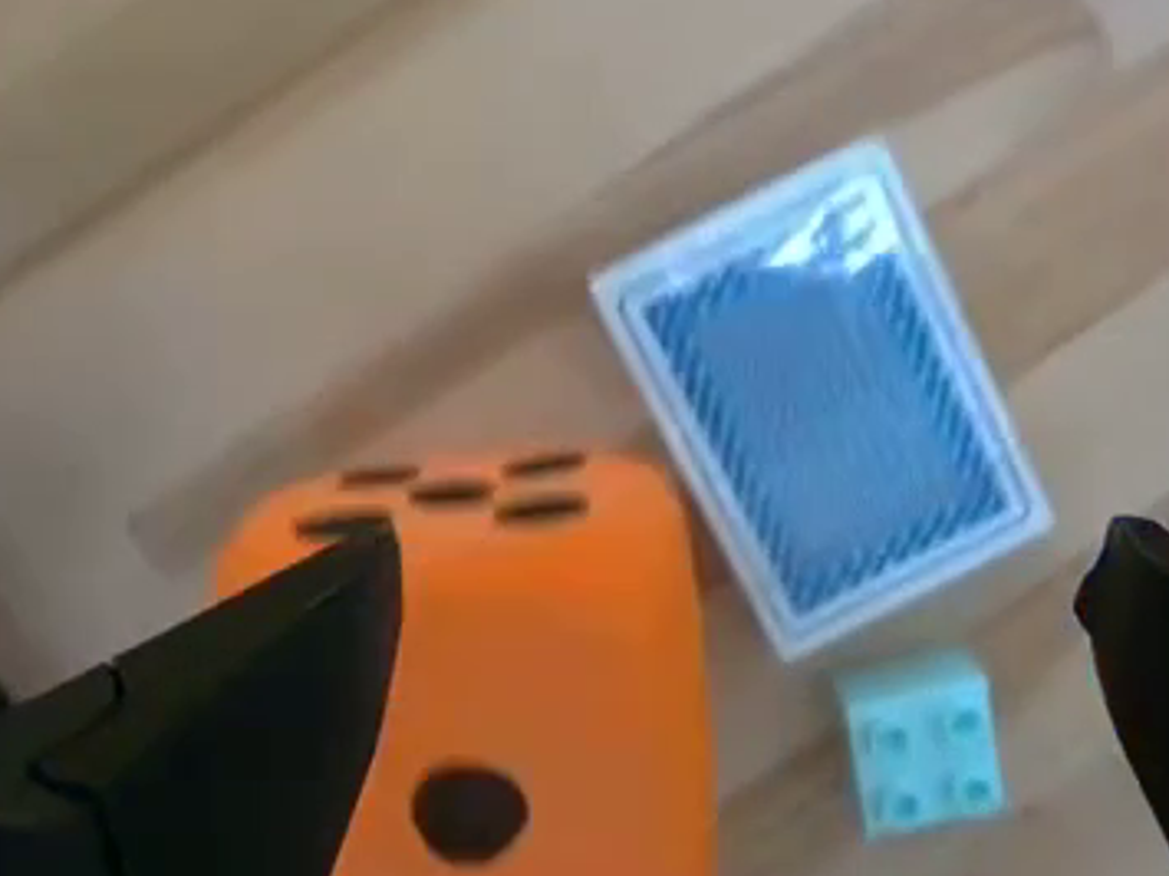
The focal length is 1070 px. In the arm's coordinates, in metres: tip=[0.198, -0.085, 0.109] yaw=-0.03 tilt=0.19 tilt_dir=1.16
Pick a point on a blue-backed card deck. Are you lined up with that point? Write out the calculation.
Blue-backed card deck: pixel (788, 327)
Spot straight below the gripper: (661, 384)
Gap right in the picture ~ 0.026 m
Gap up in the picture ~ 0.011 m
Picture right, in the arm's axes = (cos(yaw), sin(yaw)) = (cos(-0.03), sin(-0.03)) = (1.000, -0.030)
Picture up, in the arm's axes = (-sin(yaw), cos(yaw)) = (0.030, 1.000)
Move = gap right * picture right + gap up * picture up = 0.026 * (1.000, -0.030) + 0.011 * (0.030, 1.000) = (0.026, 0.010) m
New position = tip + move = (0.198, -0.085) + (0.026, 0.010) = (0.224, -0.075) m
Distance to move = sqrt(0.026**2 + 0.010**2) = 0.028 m
Lined up (within 0.02 m)? 0.028 >= 0.02, so no
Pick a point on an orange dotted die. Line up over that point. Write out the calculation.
Orange dotted die: pixel (525, 854)
Spot straight below the gripper: (661, 384)
Gap right in the picture ~ -0.026 m
Gap up in the picture ~ -0.063 m
Picture right, in the arm's axes = (cos(yaw), sin(yaw)) = (cos(-0.03), sin(-0.03)) = (1.000, -0.030)
Picture up, in the arm's axes = (-sin(yaw), cos(yaw)) = (0.030, 1.000)
Move = gap right * picture right + gap up * picture up = -0.026 * (1.000, -0.030) + (-0.063) * (0.030, 1.000) = (-0.028, -0.062) m
New position = tip + move = (0.198, -0.085) + (-0.028, -0.062) = (0.170, -0.147) m
Distance to move = sqrt((-0.028)**2 + (-0.062)**2) = 0.068 m
Lined up to begin with (within 0.02 m)? 0.068 >= 0.02, so no
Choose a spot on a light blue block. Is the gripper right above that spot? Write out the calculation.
Light blue block: pixel (920, 719)
Spot straight below the gripper: (661, 384)
Gap right in the picture ~ 0.056 m
Gap up in the picture ~ -0.074 m
Picture right, in the arm's axes = (cos(yaw), sin(yaw)) = (cos(-0.03), sin(-0.03)) = (1.000, -0.030)
Picture up, in the arm's axes = (-sin(yaw), cos(yaw)) = (0.030, 1.000)
Move = gap right * picture right + gap up * picture up = 0.056 * (1.000, -0.030) + (-0.074) * (0.030, 1.000) = (0.054, -0.076) m
New position = tip + move = (0.198, -0.085) + (0.054, -0.076) = (0.252, -0.161) m
Distance to move = sqrt(0.054**2 + (-0.076)**2) = 0.093 m
Lined up (within 0.02 m)? 0.093 >= 0.02, so no
